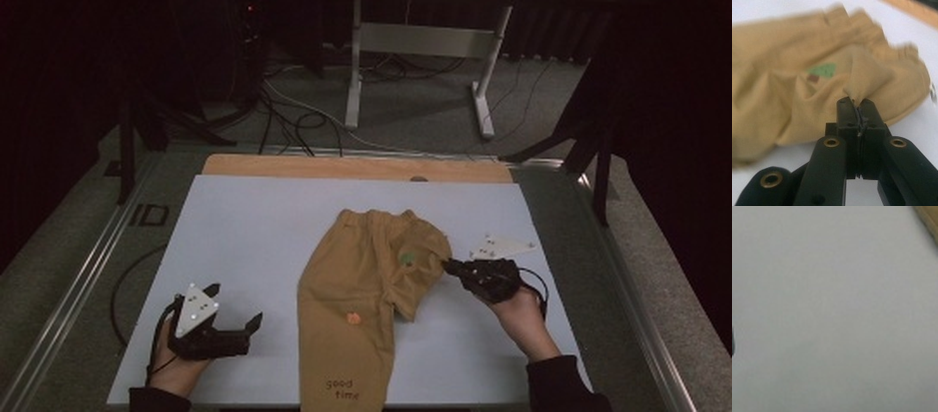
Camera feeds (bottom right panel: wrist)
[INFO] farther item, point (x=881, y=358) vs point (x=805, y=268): point (x=805, y=268)
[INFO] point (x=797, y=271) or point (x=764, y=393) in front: point (x=764, y=393)
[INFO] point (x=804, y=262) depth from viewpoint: 219 mm
